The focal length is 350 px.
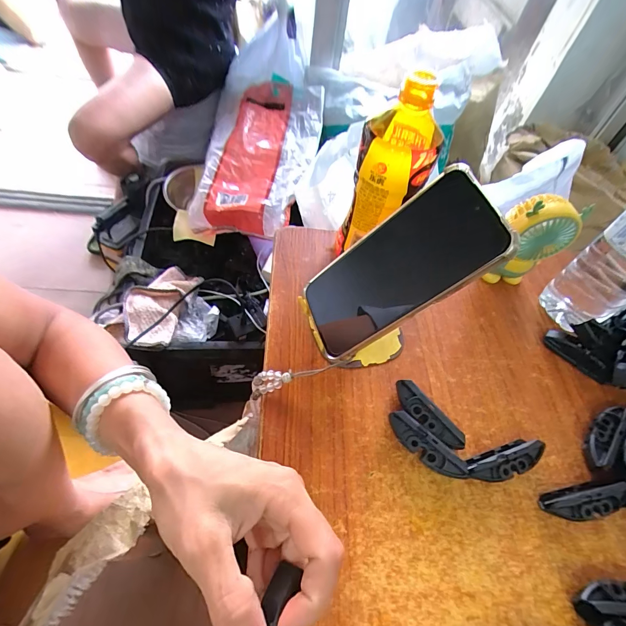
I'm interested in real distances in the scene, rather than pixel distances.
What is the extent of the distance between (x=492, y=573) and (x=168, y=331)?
1.918ft

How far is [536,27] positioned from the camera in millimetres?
1268

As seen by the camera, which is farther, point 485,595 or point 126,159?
point 126,159

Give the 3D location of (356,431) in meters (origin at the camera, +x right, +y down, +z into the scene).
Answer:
(0.037, 0.102, 0.303)

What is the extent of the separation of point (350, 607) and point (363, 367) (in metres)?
0.178

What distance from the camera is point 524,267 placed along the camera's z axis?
400 mm

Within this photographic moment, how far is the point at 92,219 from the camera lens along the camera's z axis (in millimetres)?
1212

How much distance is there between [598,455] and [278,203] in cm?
63.9

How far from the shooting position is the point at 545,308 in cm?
41.2

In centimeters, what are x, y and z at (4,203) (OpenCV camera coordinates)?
(-110.8, -39.3, 127.0)

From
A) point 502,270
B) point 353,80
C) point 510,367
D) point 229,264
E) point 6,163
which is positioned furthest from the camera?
point 6,163

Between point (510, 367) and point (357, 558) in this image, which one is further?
point (510, 367)

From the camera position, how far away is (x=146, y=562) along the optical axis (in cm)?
40.8

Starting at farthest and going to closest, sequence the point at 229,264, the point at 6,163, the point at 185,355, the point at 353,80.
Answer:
the point at 6,163, the point at 353,80, the point at 229,264, the point at 185,355

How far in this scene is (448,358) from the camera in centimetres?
35.7

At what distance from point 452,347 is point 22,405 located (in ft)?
1.161

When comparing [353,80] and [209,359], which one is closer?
[209,359]

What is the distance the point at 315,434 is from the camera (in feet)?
0.969

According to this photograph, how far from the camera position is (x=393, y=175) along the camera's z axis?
30.1 centimetres

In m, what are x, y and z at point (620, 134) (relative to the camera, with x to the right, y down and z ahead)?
(0.959, -0.558, 1.101)

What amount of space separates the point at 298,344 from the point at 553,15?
162.8 centimetres

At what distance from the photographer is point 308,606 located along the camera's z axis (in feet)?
0.510

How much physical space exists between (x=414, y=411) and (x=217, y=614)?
0.204 m
